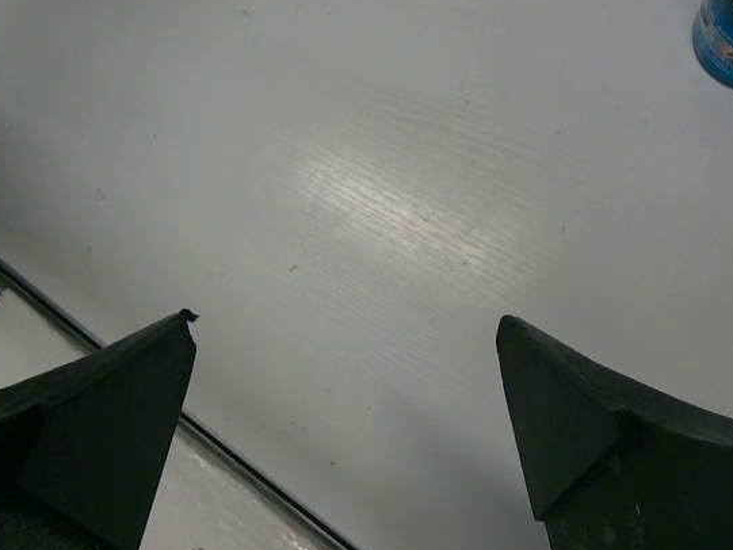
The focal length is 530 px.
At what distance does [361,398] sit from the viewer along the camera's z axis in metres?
0.291

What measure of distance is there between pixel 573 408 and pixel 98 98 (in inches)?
16.00

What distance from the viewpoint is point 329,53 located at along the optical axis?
32.6 cm

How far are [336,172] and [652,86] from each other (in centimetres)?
17.2

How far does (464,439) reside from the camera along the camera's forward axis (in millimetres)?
270

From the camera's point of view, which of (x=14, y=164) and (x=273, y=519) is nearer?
(x=273, y=519)

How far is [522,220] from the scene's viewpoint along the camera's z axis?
0.899ft

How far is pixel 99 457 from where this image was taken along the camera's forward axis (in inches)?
3.90

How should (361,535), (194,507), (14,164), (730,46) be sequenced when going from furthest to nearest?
(14,164) → (194,507) → (361,535) → (730,46)

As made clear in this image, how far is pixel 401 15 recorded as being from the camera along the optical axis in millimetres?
312

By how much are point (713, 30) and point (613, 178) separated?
0.075 meters

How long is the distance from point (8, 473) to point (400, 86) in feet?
0.917

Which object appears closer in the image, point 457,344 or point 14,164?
point 457,344

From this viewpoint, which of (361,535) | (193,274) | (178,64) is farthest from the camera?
(178,64)

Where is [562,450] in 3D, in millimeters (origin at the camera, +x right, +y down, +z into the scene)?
(37, 33, 101)

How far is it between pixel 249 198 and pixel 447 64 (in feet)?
0.469

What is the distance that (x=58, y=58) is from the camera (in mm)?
407

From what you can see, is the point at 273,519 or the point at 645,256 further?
the point at 273,519

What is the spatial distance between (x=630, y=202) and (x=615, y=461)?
210 mm

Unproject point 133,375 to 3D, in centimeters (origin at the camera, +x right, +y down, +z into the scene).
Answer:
(-4.9, 2.1, 11.2)

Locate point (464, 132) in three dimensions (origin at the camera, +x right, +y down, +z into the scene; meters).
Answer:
(0.054, -0.079, 0.290)

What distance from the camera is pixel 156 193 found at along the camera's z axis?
0.357 meters

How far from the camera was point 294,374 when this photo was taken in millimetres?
306
